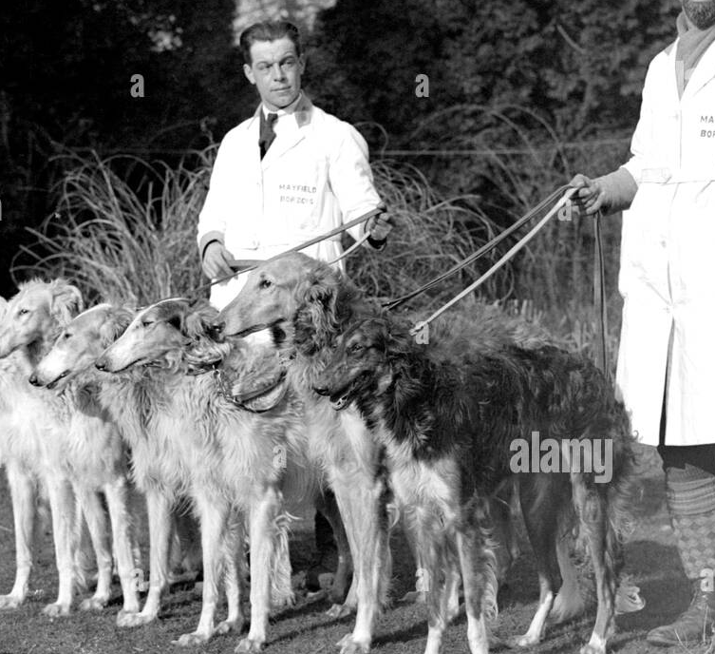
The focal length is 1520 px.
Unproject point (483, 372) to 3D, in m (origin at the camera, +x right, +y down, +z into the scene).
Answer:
(0.53, 0.19, 6.49)

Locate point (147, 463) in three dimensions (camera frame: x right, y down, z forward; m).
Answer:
(-1.01, 0.65, 7.28)

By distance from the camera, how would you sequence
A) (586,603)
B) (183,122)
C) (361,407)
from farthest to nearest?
1. (183,122)
2. (586,603)
3. (361,407)

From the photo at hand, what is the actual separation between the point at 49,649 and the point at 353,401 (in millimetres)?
1848

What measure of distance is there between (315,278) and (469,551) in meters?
1.28

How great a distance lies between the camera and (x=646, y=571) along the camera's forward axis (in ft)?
26.8

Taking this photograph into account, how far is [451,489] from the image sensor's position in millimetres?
6151

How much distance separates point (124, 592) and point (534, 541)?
6.57ft

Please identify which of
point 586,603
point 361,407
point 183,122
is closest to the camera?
point 361,407

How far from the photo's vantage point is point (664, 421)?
6395 mm

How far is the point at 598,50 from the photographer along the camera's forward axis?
48.5 ft

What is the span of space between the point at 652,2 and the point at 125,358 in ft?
30.9

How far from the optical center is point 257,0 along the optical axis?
15.0 metres

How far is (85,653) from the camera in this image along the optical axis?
667 cm

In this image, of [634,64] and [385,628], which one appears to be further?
[634,64]

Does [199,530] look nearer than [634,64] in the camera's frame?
Yes

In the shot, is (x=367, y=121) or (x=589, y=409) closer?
(x=589, y=409)

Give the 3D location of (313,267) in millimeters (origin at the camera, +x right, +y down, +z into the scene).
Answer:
(-184, -250, 6389)

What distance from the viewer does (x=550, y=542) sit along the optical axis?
693 centimetres

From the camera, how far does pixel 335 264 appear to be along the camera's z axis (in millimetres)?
7193

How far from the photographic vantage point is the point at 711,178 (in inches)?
245

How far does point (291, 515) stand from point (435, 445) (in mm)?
1395

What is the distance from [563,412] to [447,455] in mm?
734
